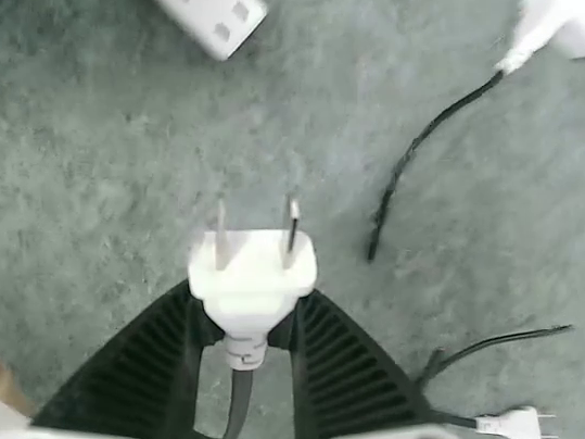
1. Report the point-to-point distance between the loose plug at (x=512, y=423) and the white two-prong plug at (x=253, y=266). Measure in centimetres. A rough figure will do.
30
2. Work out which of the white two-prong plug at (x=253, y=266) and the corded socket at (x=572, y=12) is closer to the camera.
white two-prong plug
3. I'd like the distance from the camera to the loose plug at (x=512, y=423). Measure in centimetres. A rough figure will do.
33
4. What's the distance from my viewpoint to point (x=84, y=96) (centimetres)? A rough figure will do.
22
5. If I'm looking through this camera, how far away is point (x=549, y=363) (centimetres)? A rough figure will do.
33
